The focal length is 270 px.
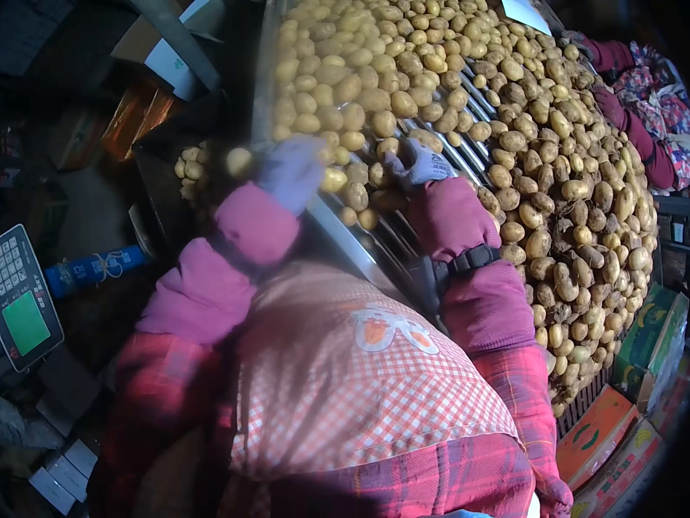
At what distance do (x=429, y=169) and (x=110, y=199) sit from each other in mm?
1671

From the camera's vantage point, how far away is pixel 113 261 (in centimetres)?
51.0

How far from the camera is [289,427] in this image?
0.370 ft

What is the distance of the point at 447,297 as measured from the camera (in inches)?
11.70

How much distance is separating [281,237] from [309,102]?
0.799 feet

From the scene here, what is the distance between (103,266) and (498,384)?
2.560 ft

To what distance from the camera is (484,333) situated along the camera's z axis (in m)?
0.246

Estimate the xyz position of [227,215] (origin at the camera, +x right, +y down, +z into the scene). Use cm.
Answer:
(-12.3, -4.6, 25.6)

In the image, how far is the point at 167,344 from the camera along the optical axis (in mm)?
197

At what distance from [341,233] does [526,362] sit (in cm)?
29.1

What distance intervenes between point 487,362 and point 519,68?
561mm

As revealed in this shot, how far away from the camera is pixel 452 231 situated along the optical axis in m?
0.289

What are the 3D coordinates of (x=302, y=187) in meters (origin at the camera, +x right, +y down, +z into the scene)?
(-0.048, -0.083, 0.299)

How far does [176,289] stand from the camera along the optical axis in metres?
0.231

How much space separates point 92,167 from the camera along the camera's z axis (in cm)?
98.0

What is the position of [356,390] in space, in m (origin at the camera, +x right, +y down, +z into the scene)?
(0.007, 0.069, 0.129)

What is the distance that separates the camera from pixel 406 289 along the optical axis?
0.399 metres
